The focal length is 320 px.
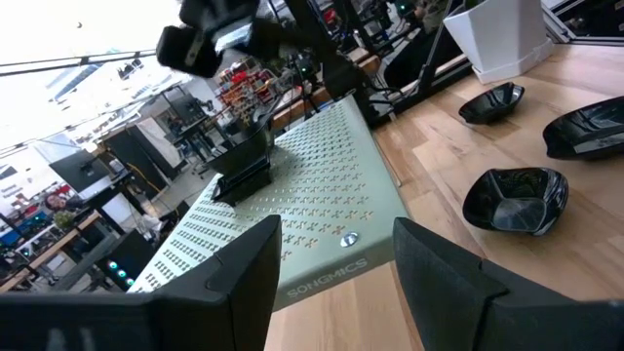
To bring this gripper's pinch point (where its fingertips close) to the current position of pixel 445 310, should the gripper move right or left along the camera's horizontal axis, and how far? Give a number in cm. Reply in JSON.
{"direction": "right", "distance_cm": 2.1}

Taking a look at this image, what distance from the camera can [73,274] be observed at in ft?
9.755

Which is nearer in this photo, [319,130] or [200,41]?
[200,41]

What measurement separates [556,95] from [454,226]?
10.42 inches

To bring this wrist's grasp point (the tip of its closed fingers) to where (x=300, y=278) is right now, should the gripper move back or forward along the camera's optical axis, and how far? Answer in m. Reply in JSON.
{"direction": "forward", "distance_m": 0.051}

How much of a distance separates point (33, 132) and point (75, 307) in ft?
16.385

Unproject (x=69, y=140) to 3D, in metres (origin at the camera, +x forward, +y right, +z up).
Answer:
(3.920, -3.074, 0.459)

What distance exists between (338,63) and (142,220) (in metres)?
3.578

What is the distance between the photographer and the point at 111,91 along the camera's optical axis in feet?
13.877

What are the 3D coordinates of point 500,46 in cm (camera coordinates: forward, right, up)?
(53.3, 31.7, 22.4)

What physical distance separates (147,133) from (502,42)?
13.705 feet

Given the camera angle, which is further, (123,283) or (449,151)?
(123,283)

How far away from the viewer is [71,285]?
2847mm

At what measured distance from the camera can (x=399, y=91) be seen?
75.3 cm

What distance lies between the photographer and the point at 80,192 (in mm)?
3290

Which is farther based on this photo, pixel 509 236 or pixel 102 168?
pixel 102 168

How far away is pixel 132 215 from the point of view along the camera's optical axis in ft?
11.870

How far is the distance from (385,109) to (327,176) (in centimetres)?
52.8

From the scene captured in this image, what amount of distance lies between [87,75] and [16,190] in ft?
5.488

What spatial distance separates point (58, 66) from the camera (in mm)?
3752

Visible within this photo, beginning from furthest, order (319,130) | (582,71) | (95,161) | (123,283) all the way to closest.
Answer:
(95,161)
(123,283)
(582,71)
(319,130)

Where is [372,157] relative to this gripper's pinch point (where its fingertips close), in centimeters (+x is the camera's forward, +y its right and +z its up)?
(12.0, 3.2, 3.4)

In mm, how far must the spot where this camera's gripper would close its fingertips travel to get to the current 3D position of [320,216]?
90

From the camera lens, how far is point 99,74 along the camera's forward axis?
4153 mm

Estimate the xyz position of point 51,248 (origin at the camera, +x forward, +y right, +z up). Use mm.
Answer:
(2627, -2217, -596)

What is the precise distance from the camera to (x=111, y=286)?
3127mm

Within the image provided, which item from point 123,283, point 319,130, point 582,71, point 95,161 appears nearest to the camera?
point 319,130
